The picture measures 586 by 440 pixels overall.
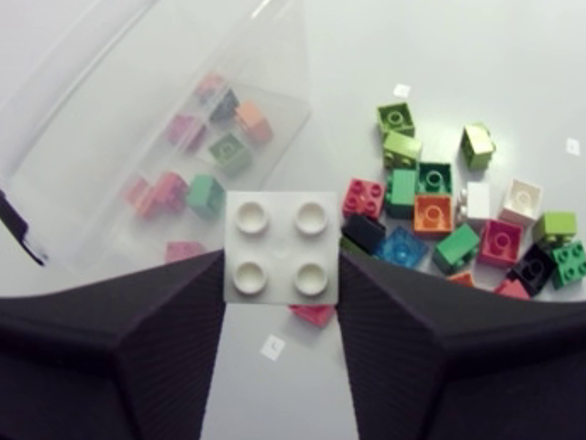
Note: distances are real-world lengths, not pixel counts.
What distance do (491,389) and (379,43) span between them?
0.44m

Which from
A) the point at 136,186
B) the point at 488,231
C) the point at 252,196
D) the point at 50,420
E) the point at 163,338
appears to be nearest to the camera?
the point at 50,420

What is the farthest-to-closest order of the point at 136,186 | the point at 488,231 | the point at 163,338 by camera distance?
the point at 488,231, the point at 136,186, the point at 163,338

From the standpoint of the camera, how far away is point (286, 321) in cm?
31.3

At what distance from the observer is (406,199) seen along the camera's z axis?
0.30 metres

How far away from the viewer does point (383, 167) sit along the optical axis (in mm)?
349

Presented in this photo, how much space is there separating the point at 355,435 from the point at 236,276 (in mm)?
231

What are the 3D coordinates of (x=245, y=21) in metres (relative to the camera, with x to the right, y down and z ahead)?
(-0.029, -0.119, 0.209)

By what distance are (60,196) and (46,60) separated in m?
0.13

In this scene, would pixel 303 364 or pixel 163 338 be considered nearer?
pixel 163 338

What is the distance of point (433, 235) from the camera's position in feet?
0.98

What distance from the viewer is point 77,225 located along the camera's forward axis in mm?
306

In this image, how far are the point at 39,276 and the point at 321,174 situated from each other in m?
0.34

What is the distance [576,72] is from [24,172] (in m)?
0.59

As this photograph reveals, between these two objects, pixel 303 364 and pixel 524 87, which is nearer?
pixel 303 364

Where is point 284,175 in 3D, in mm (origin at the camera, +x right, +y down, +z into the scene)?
(-8, -42, 367)

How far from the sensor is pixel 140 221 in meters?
0.22

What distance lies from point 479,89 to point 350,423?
343 millimetres

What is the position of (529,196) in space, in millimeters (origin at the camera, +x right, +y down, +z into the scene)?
(200, -13, 284)

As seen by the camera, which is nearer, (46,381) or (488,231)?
(46,381)

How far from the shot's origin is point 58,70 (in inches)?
10.65

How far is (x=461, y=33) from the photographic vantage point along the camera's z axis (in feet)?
1.29

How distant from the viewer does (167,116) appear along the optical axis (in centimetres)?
19.1
